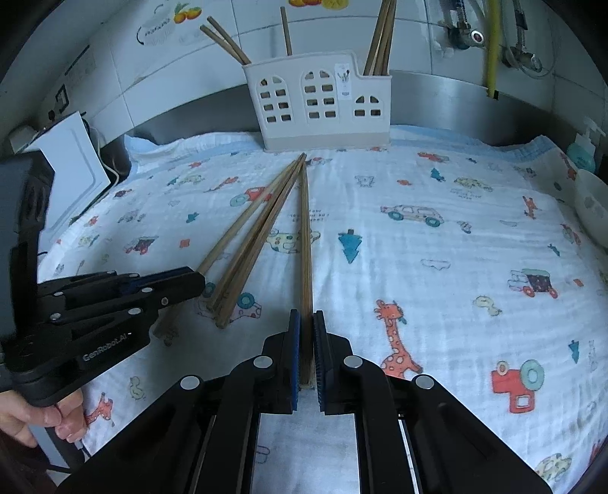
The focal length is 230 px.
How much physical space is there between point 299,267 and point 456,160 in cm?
27.2

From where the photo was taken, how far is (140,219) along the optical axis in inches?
10.27

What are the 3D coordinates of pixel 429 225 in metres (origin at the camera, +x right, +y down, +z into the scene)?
(0.105, -0.028, 0.173)

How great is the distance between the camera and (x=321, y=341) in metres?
0.096

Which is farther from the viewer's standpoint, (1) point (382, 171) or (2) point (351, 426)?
(1) point (382, 171)

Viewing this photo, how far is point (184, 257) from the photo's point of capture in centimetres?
19.0

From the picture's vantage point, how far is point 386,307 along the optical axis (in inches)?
5.15

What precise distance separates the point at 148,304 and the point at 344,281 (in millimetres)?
118

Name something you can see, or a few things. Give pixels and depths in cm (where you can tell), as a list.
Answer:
- white appliance [72,163]
- white utensil holder [319,106]: 26.1 cm

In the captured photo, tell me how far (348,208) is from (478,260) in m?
0.119

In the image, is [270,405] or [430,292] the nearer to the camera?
[270,405]

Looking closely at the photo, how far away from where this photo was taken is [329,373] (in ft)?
0.250

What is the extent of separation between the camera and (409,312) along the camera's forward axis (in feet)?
0.414

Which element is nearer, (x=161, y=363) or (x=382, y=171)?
(x=161, y=363)

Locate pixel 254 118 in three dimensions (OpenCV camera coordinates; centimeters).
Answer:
(-9.0, -25.7, 37.0)

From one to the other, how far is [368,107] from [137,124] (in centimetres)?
52.9

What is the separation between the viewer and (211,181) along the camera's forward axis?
292mm

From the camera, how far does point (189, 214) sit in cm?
24.0
